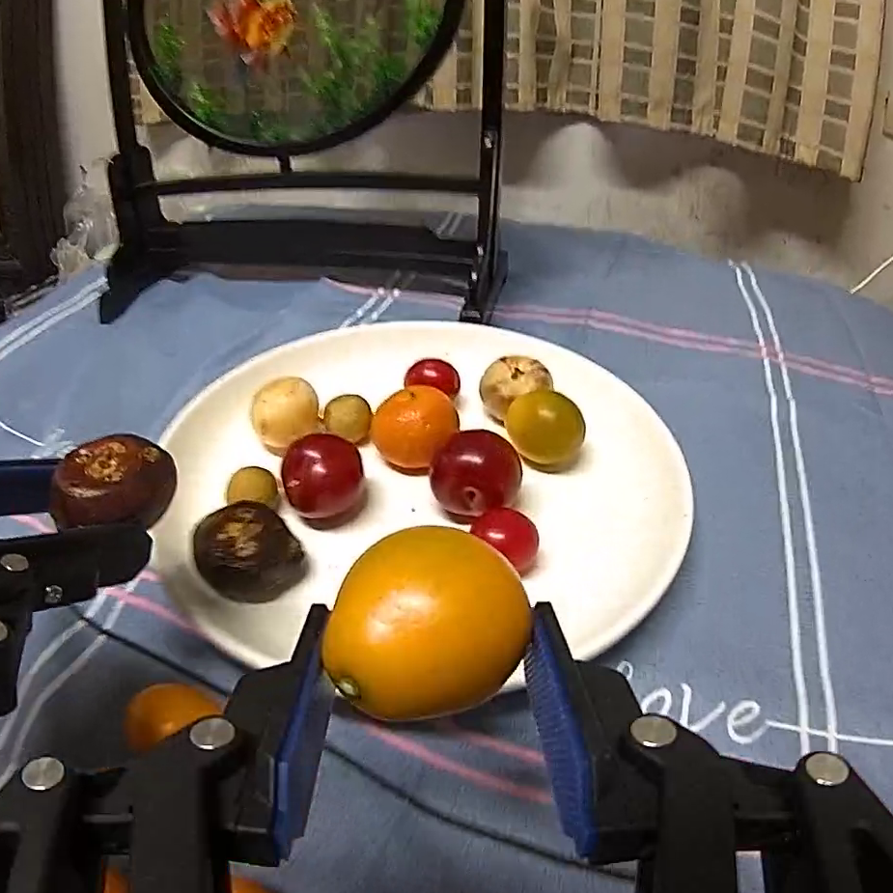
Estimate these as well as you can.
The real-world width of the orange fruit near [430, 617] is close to 3.7 centimeters.
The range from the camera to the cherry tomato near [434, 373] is 32.6 centimeters.
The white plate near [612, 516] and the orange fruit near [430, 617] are 18.4 centimeters apart.
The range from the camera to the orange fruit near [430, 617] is 10.4 centimeters.
